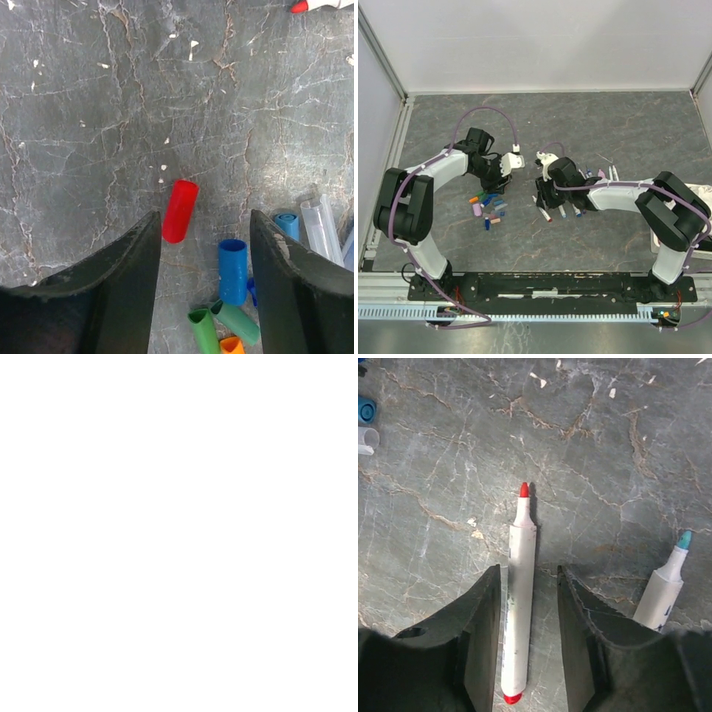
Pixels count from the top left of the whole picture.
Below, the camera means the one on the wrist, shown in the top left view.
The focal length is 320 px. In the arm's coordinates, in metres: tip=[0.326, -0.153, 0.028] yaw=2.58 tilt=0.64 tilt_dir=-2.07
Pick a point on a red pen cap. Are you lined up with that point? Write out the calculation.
Red pen cap: pixel (179, 211)
Going straight down, the gripper lands at: (207, 204)
Gap right in the picture ≈ -0.014 m
Gap up in the picture ≈ 0.000 m
Picture right, in the arm's axes = (cos(yaw), sin(yaw)) = (cos(2.58), sin(2.58)) = (-0.846, 0.533)
Picture up, in the arm's axes = (-sin(yaw), cos(yaw)) = (-0.533, -0.846)
Move = gap right * picture right + gap up * picture up = -0.014 * (-0.846, 0.533) + 0.000 * (-0.533, -0.846) = (0.012, -0.007) m
Goal = tip + move = (0.326, -0.153) + (0.012, -0.007) = (0.338, -0.160) m
Length of the move = sqrt(0.012^2 + (-0.007)^2) = 0.014 m
Lined up (within 0.02 m)? 0.014 < 0.02, so yes
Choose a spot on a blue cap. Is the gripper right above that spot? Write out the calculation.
Blue cap: pixel (232, 269)
Going straight down, the gripper lands at: (207, 204)
Gap right in the picture ≈ 0.013 m
Gap up in the picture ≈ -0.031 m
Picture right, in the arm's axes = (cos(yaw), sin(yaw)) = (cos(2.58), sin(2.58)) = (-0.846, 0.533)
Picture up, in the arm's axes = (-sin(yaw), cos(yaw)) = (-0.533, -0.846)
Move = gap right * picture right + gap up * picture up = 0.013 * (-0.846, 0.533) + (-0.031) * (-0.533, -0.846) = (0.006, 0.033) m
Goal = tip + move = (0.326, -0.153) + (0.006, 0.033) = (0.332, -0.120) m
Length of the move = sqrt(0.006^2 + 0.033^2) = 0.034 m
Lined up (within 0.02 m)? 0.034 >= 0.02, so no
